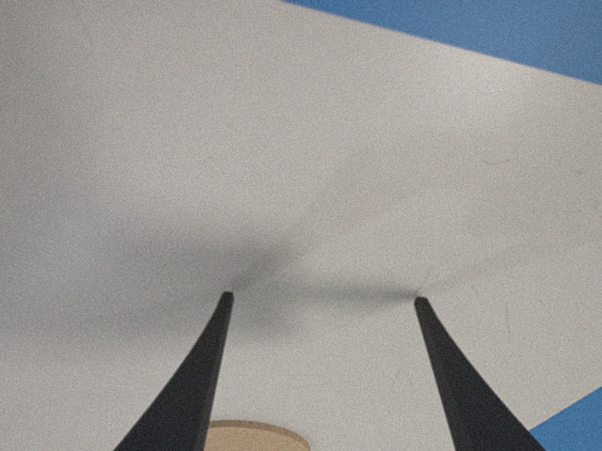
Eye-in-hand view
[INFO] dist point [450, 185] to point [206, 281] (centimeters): 8.9
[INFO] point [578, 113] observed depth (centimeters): 7.9
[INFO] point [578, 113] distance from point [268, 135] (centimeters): 7.8
